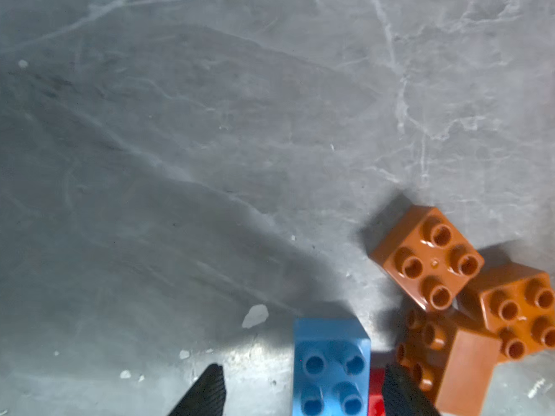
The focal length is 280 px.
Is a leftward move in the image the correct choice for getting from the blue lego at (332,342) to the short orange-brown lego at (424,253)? no
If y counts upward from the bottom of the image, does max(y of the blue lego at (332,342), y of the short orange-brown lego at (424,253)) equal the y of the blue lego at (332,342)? no
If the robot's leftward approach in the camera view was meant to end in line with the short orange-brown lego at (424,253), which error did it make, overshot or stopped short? overshot
